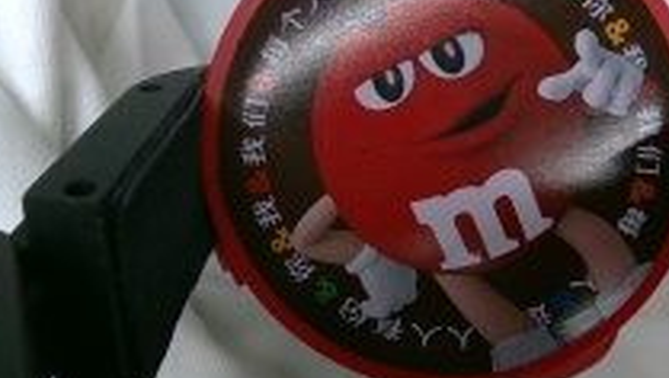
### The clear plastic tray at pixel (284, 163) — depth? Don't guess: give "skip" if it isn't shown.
skip

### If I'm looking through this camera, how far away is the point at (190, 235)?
91 millimeters

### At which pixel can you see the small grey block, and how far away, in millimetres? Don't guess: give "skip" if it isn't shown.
skip

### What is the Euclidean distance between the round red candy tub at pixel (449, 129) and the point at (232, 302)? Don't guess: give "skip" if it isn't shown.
52 millimeters

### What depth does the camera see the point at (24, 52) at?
138 millimeters

